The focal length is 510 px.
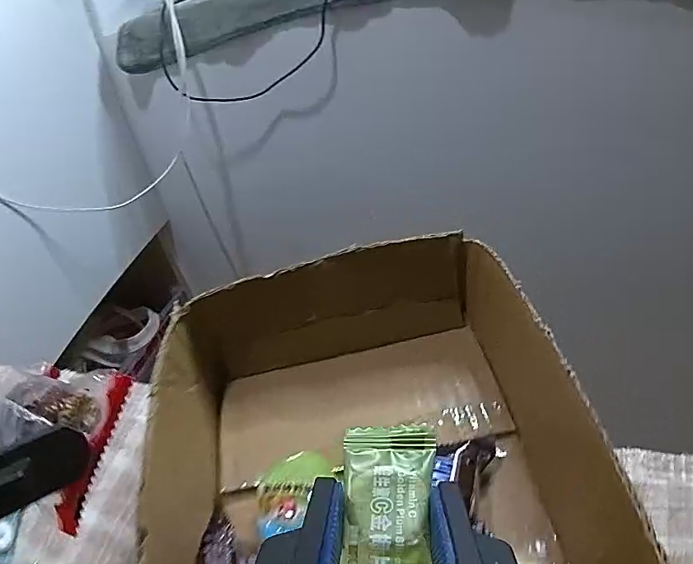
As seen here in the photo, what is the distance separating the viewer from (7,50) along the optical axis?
45.9 cm

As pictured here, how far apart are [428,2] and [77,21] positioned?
17.78 inches

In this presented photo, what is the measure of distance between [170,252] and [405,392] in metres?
0.656

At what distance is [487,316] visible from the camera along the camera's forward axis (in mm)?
260

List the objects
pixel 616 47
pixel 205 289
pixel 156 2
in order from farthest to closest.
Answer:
1. pixel 205 289
2. pixel 156 2
3. pixel 616 47

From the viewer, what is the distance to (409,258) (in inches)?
10.67

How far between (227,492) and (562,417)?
16.4cm

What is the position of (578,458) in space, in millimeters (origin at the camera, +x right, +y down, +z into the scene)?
(89, 65, 171)

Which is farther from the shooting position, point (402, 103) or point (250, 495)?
point (402, 103)

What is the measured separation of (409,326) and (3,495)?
228 mm

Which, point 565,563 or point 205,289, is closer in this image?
point 565,563

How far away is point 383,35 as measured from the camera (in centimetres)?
50.8

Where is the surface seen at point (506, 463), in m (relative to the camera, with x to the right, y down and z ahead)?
(0.075, 0.084, 0.219)

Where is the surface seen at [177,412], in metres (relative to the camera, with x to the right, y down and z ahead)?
(-0.082, 0.060, 0.230)

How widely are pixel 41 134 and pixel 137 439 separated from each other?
0.457 metres

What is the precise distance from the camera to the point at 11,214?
0.502 meters

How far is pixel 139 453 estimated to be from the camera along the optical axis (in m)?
0.270

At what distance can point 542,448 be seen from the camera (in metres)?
0.203

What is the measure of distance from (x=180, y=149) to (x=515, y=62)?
0.458 m

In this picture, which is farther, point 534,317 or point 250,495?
point 250,495

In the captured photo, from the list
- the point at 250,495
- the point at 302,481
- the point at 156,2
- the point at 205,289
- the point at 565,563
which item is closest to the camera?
the point at 565,563

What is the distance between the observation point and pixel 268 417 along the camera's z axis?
268 mm

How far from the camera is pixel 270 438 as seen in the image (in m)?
0.256
